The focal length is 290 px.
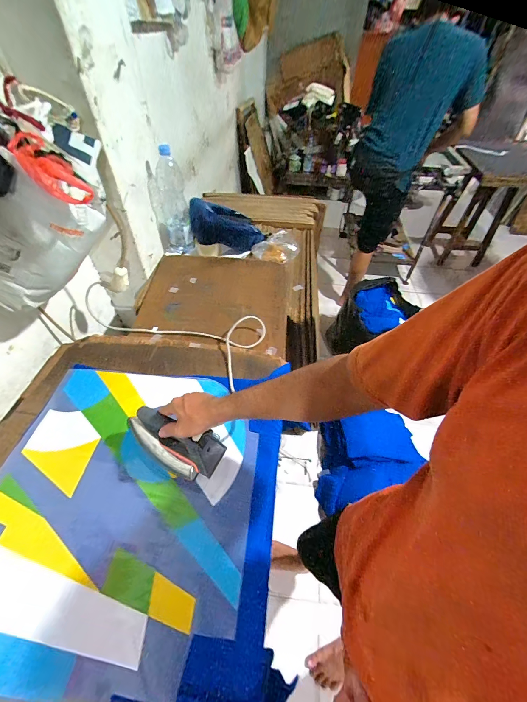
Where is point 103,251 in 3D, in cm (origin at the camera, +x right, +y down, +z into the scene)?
(-51.4, -32.1, 92.1)

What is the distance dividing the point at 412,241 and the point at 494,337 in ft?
8.671

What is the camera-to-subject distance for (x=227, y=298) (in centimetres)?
93.1

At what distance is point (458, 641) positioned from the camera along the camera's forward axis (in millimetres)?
208

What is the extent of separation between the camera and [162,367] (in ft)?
2.465

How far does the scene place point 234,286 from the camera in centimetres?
94.6

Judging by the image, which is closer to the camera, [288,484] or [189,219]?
[189,219]

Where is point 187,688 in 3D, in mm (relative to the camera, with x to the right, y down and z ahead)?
(-103, 453, 383)

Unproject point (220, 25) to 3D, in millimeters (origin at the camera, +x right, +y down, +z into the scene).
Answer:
(-278, -2081, 1841)

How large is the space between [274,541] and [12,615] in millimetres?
936

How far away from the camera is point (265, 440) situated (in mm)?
623

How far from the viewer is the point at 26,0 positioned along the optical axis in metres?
0.504

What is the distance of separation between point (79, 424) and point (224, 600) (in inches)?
18.05

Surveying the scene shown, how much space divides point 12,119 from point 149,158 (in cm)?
52.3

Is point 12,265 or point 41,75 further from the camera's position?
point 41,75

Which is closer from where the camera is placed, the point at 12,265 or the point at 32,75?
the point at 12,265

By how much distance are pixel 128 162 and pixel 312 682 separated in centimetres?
168.5

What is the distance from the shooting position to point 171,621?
0.431 m

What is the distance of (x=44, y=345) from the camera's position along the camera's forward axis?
81.9 centimetres

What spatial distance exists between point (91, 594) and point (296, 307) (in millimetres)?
798

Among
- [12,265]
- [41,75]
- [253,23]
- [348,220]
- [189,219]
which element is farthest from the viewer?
[348,220]

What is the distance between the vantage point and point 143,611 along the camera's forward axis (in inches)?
17.26

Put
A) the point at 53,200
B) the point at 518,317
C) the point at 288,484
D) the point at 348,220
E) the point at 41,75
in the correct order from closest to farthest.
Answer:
1. the point at 518,317
2. the point at 53,200
3. the point at 41,75
4. the point at 288,484
5. the point at 348,220
